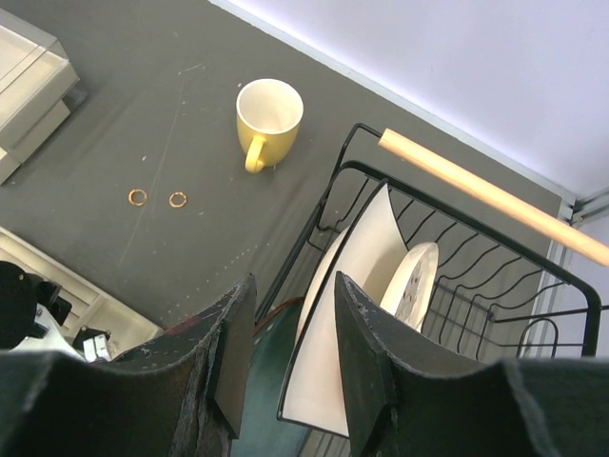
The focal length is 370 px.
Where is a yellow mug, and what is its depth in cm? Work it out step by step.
Location: (269, 105)
Opposite edges: (268, 79), (272, 164)
Apparent span = √((272 − 268)² + (164 − 79)²) = 85 px
Real span ≈ 10.9 cm
Distance from the camera = focal length × real span ÷ apparent span = 370 × 10.9 ÷ 85 = 47.4 cm
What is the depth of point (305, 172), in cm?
54.8
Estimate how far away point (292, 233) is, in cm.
51.3
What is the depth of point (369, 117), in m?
0.599
